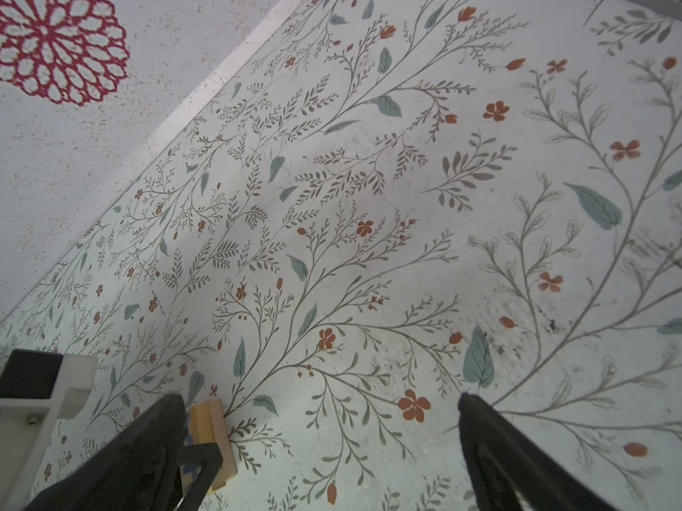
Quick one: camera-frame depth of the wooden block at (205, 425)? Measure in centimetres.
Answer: Approx. 23.0 cm.
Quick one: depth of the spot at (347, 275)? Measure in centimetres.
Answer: Approx. 23.7 cm.
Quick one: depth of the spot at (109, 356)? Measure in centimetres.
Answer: Approx. 34.8 cm.
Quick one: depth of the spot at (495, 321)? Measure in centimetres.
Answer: Approx. 18.6 cm.
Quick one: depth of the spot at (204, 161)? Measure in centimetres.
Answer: Approx. 37.5 cm.
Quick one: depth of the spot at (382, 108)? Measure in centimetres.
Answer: Approx. 27.0 cm.
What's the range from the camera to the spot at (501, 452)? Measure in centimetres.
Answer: Approx. 7.7 cm.
